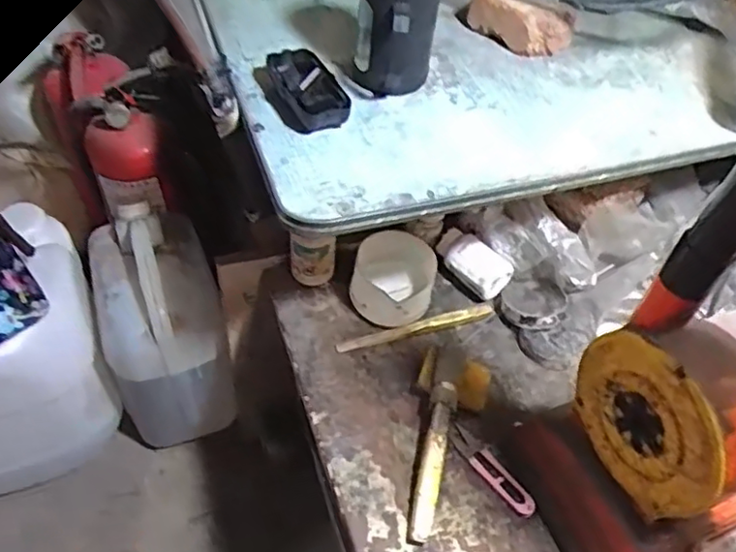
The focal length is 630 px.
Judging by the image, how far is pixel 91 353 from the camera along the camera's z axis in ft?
2.633

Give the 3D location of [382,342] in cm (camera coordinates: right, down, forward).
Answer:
(1.5, 7.0, 66.5)

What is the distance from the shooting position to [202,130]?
864 mm

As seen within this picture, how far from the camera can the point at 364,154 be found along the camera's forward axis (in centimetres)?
57.0

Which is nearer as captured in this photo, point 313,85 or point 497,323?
point 313,85

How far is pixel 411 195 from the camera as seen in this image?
544mm

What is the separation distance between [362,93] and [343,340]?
25.1 centimetres

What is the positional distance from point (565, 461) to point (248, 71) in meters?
0.484

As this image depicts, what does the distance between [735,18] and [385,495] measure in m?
0.663

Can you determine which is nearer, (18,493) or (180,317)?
(180,317)

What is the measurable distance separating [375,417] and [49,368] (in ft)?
1.278

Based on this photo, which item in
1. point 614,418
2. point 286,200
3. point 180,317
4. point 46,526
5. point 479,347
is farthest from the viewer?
point 46,526

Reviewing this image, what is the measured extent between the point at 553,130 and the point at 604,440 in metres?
0.295

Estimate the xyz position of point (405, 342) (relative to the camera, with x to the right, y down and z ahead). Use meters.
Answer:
(0.039, 0.070, 0.669)

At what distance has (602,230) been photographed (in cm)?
66.5

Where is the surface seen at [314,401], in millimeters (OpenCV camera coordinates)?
(-52, 122, 619)

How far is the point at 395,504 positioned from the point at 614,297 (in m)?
0.319

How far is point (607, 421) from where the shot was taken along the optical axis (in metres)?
0.481

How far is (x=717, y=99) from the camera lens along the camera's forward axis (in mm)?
684

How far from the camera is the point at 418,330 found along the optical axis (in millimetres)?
680

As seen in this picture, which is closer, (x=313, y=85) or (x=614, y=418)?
(x=614, y=418)

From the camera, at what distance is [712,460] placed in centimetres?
39.7

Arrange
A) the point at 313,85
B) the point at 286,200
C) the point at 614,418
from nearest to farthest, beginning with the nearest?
the point at 614,418
the point at 286,200
the point at 313,85
